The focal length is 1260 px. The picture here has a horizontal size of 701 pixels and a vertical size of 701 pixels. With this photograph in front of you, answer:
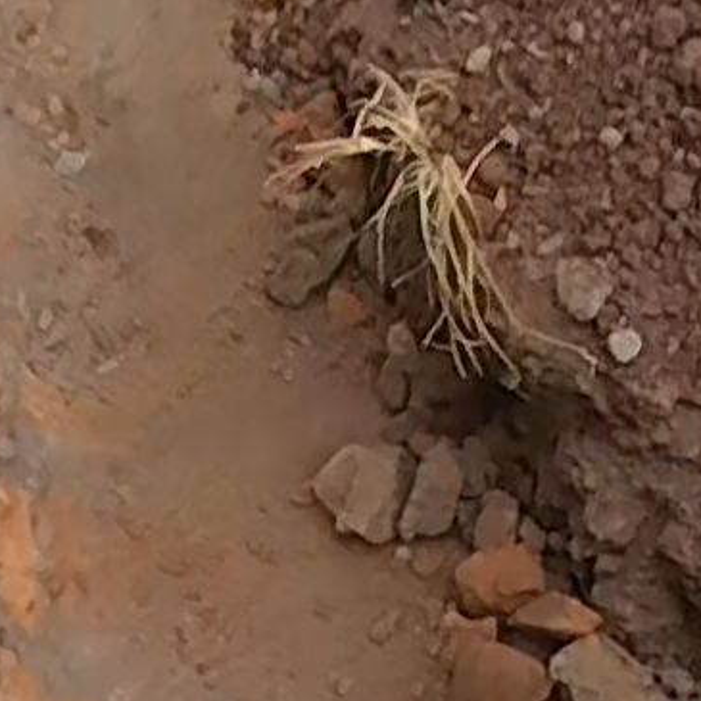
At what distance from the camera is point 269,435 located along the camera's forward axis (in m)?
0.909

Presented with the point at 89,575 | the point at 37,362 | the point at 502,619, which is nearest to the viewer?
the point at 502,619

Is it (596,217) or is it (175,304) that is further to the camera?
(175,304)

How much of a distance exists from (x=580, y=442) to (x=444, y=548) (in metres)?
0.139

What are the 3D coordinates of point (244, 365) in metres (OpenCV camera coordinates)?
(-0.076, 0.012, 0.941)

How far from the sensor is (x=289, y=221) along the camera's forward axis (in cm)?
100.9

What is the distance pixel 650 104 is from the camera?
669 mm

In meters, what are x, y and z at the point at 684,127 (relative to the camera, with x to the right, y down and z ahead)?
(0.173, -0.116, 0.650)

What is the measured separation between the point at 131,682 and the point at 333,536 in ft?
0.519

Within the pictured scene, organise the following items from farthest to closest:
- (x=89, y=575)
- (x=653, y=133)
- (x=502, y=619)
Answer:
(x=89, y=575) → (x=502, y=619) → (x=653, y=133)

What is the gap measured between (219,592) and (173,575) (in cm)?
3.4

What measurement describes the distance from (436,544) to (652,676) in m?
0.169

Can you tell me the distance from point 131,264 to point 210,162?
0.390ft

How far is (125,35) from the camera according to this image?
118.6 cm

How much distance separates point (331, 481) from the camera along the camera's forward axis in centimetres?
83.9

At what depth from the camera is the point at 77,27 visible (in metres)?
1.199

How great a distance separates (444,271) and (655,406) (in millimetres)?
150

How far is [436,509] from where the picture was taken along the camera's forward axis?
810mm

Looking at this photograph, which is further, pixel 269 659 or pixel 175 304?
pixel 175 304

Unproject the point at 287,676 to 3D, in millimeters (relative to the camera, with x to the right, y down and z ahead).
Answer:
(-40, 208, 803)

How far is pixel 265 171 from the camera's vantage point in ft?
3.451

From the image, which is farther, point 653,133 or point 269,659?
point 269,659

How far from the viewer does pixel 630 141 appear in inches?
26.54
